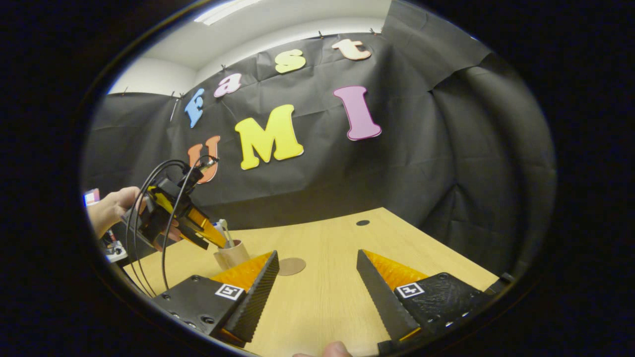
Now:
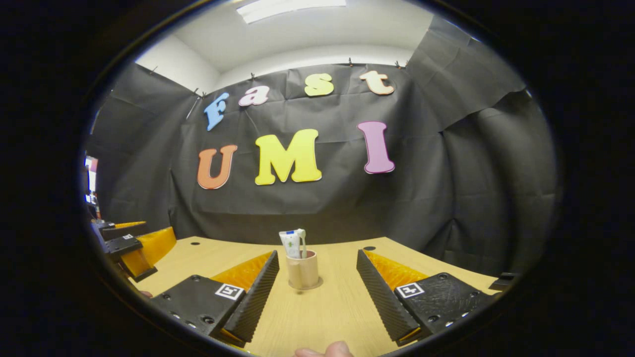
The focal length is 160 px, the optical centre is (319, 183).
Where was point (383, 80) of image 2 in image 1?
[357, 46]
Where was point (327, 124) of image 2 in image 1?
[302, 97]
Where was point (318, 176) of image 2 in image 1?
[300, 151]
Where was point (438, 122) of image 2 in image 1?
[425, 81]
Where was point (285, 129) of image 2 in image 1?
[261, 110]
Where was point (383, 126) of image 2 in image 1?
[362, 89]
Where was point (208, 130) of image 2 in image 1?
[191, 127]
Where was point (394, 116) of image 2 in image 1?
[374, 79]
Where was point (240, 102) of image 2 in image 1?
[215, 94]
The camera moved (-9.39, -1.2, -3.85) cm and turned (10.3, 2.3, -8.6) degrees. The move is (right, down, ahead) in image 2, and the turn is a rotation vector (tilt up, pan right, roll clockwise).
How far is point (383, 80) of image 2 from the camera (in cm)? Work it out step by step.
In image 1: (357, 46)
Lens distortion: too large to triangulate
Depth by eye ≈ 89.2 cm
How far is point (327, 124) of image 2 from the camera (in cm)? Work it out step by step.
In image 1: (302, 97)
Lens distortion: too large to triangulate
Depth by eye ≈ 84.2 cm
